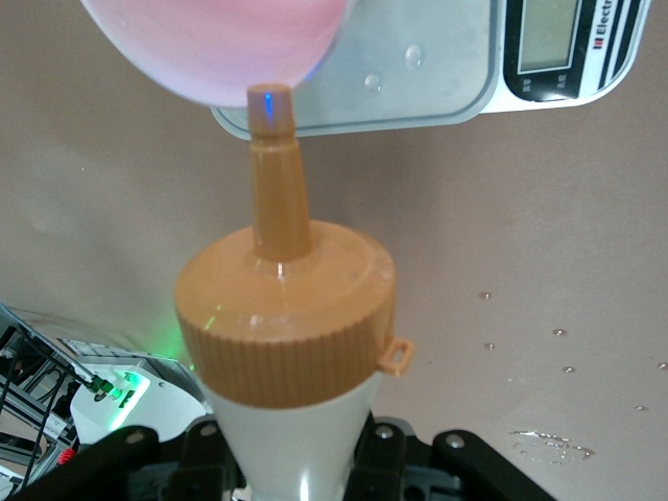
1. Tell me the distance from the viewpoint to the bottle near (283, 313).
7.9 cm
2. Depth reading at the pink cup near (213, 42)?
12.8 cm
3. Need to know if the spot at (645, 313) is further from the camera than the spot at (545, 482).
no
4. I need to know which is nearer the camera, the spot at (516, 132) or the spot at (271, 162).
the spot at (271, 162)
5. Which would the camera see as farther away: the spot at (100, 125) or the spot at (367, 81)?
the spot at (100, 125)
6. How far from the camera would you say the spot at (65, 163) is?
33.5 cm
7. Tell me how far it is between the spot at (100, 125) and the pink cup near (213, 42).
21.8 cm
